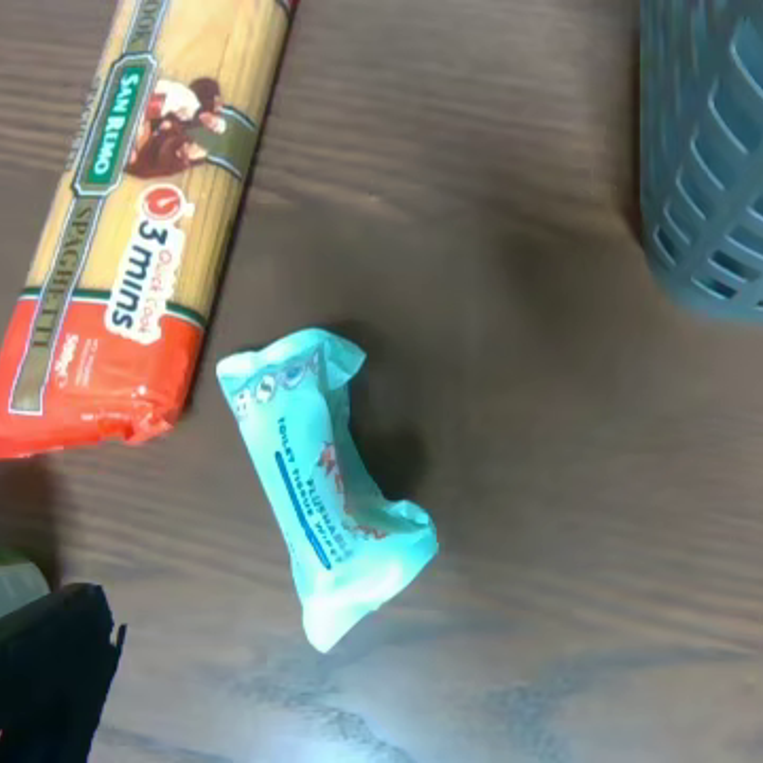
1. Would the spaghetti packet at (132, 213) be too far away for the gripper fingertips to reach if they can move at most 0.1 m in a straight line?
A. No B. Yes
B.
2. In the wrist camera image, does the spaghetti packet at (132, 213) need to be moved right or left to be at the small light-blue packet at (323, 477)?
A. right B. left
A.
3. The small light-blue packet at (323, 477) won't move. To reach it, does the spaghetti packet at (132, 213) go up or down in the image?
A. up B. down
B.
